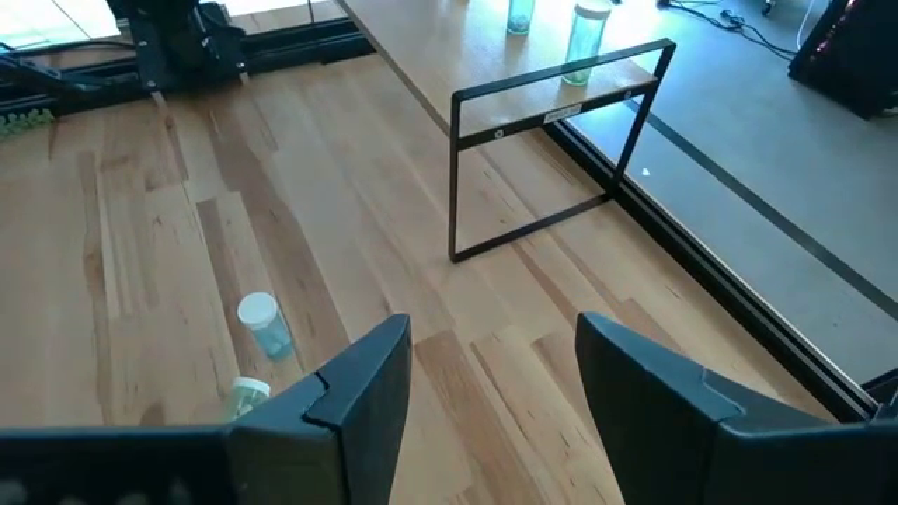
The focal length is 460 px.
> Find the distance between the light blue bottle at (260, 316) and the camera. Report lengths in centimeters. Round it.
Roughly 33 cm
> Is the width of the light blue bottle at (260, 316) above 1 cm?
Yes
